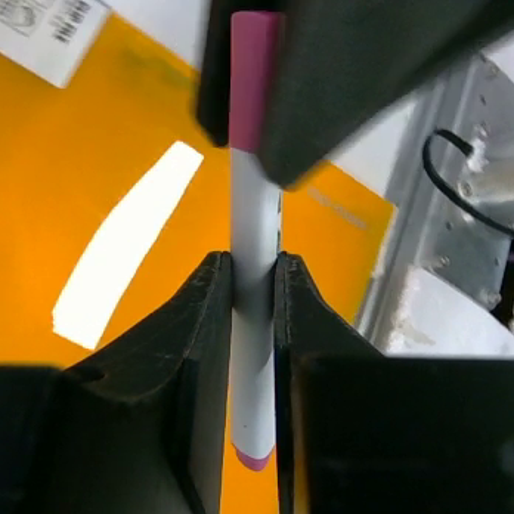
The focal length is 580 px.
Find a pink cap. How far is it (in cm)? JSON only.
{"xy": [256, 76], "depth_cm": 12.1}
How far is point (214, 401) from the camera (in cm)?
10.5
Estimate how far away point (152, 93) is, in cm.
31.8
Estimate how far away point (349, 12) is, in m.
0.109
